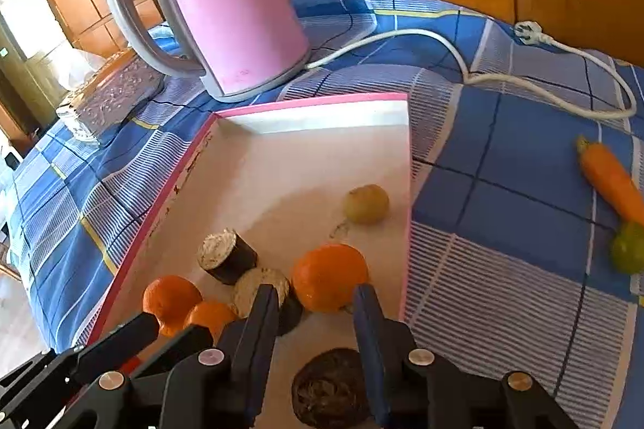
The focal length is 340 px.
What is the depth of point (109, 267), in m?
0.250
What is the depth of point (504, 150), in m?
0.228
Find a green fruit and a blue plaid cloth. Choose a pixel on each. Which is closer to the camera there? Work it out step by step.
Green fruit: at (366, 206), depth ≈ 20.3 cm
Blue plaid cloth: at (550, 286), depth ≈ 15.7 cm
Depths: 15.7 < 20.3
Answer: blue plaid cloth
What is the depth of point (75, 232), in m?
0.319
